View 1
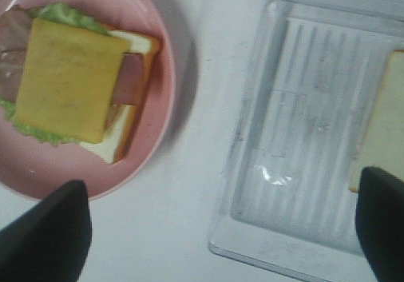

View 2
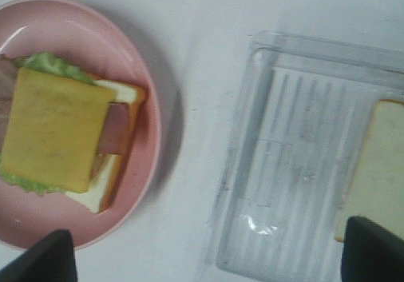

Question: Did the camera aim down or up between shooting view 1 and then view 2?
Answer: up

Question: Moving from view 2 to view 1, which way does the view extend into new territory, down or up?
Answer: down

